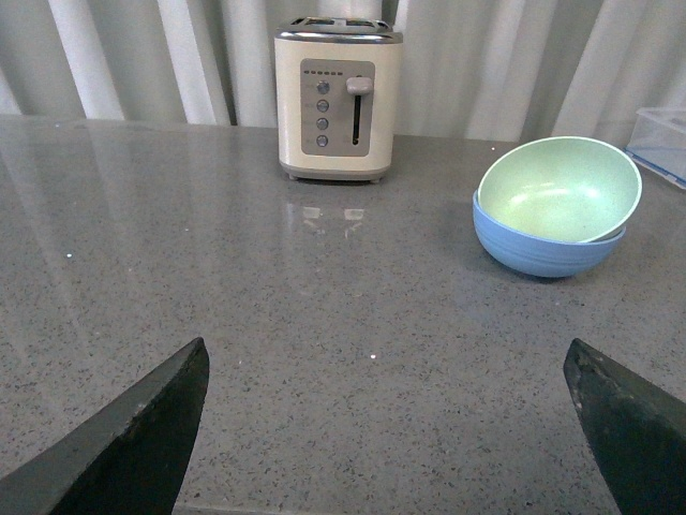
In the left-right direction, the blue bowl seen at (537,256) is displaced from the claw by 17 cm right.
